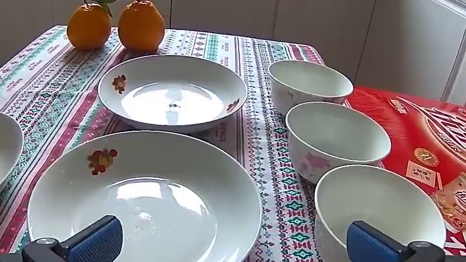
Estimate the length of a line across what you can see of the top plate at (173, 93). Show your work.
Actual span: about 18.1 cm
Edges: (98, 87), (245, 99)
Span in the image = sqrt((245 - 98)^2 + (99 - 87)^2) = 147 px
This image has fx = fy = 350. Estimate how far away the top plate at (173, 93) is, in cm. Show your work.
Depth = focal length * actual span / span in the image = 350 * 18.1 / 147 = 43.1 cm
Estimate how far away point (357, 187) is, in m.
0.290
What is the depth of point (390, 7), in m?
1.098
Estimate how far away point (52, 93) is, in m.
0.430
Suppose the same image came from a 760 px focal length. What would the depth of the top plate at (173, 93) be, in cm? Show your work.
Depth = focal length * actual span / span in the image = 760 * 18.1 / 147 = 93.6 cm
